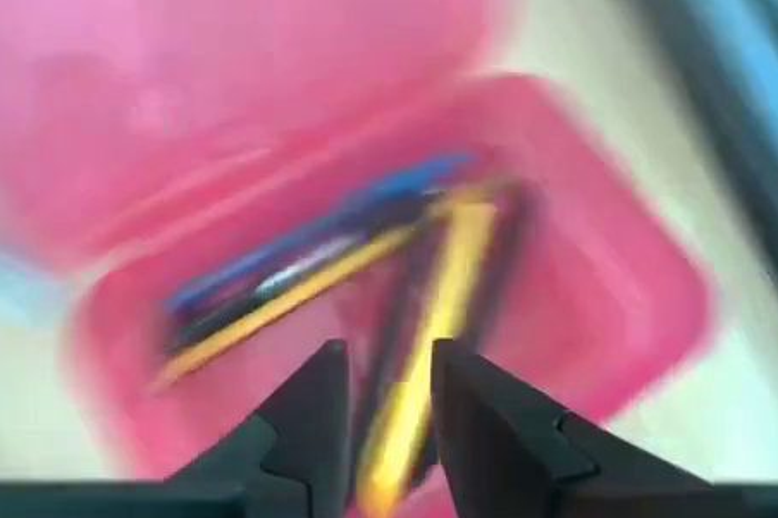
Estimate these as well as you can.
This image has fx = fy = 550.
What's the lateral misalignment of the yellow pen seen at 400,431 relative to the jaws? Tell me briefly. Approximately 1.6 centimeters right.
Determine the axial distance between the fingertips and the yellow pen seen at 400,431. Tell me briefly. 7.4 centimeters forward.
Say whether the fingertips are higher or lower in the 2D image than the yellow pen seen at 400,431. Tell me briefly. In the 2D image, the fingertips appear higher than the yellow pen seen at 400,431.
